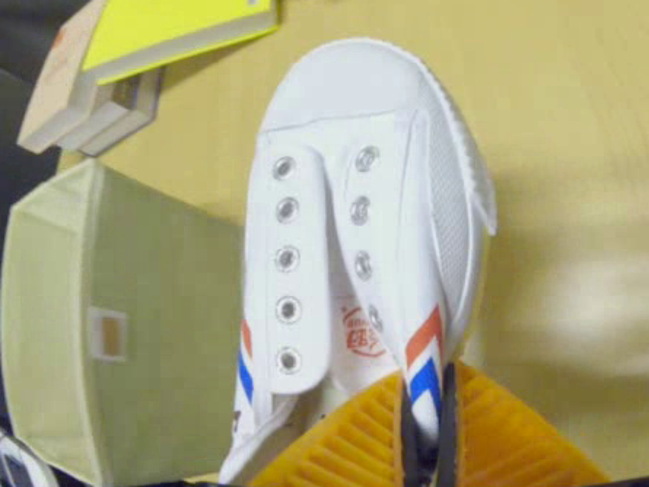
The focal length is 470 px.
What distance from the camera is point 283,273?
15.5cm

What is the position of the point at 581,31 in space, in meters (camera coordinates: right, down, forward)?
(0.201, -0.194, 0.299)

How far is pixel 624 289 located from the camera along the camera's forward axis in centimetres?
24.7

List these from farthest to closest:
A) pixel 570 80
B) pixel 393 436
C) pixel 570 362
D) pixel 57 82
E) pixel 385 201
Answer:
pixel 57 82
pixel 570 80
pixel 570 362
pixel 385 201
pixel 393 436

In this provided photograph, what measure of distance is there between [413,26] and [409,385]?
1.311ft

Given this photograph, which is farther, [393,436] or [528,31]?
[528,31]

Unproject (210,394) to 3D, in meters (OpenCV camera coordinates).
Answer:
(-0.101, 0.147, 0.372)

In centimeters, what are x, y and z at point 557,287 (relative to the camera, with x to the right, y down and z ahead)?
(14.7, 3.7, 27.5)

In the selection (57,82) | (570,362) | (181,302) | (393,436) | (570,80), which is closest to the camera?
(393,436)

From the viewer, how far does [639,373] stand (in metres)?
0.23

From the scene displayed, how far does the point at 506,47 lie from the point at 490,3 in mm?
67

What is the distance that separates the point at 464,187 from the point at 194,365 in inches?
12.14

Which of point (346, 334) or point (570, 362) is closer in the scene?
point (346, 334)

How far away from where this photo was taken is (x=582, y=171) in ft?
0.92

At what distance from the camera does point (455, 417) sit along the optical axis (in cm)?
11.1

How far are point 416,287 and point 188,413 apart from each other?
0.963 ft

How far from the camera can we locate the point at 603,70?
0.28 meters

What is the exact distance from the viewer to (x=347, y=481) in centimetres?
9.1

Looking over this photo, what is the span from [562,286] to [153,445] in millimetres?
319

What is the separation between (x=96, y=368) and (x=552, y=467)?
29.5 cm

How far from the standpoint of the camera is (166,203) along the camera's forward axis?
38.4 cm

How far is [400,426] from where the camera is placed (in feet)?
0.37

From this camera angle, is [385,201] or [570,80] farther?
[570,80]
